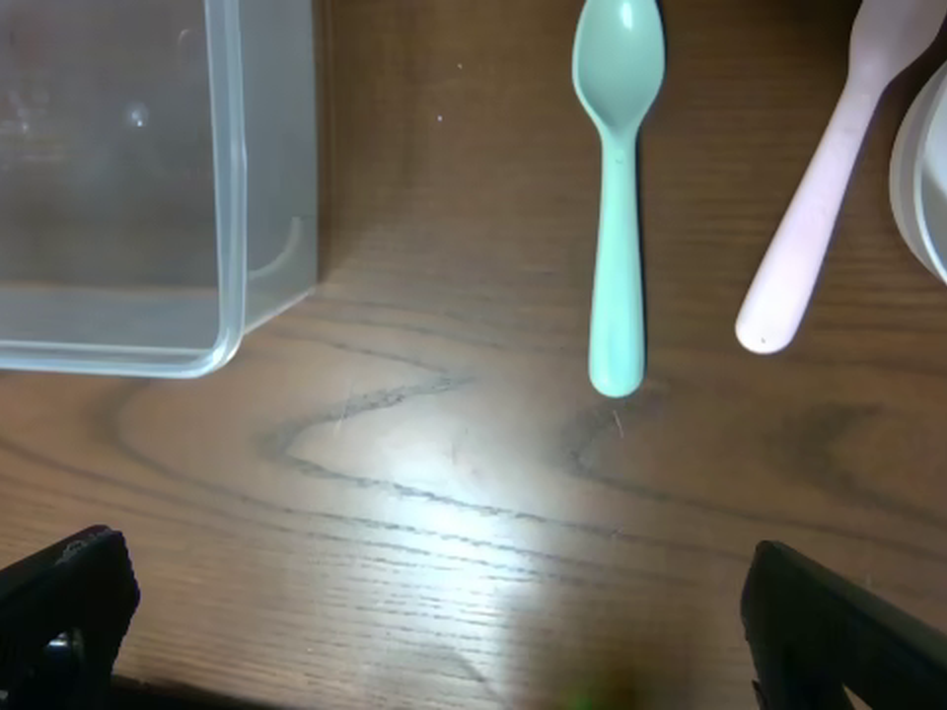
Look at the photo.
(1) Should the TCP slide left or right to align with the mint spoon seen at (620, 42)?
Solution: Right.
(2) Guess how far the mint spoon seen at (620, 42) is from the lens.
Solution: 230 millimetres.
(3) is the gripper right of the pink spoon seen at (888, 52)
(yes/no)
Solution: No.
(4) how far do the fingers have to go forward to get to the pink spoon seen at (888, 52)
Solution: 169 millimetres.
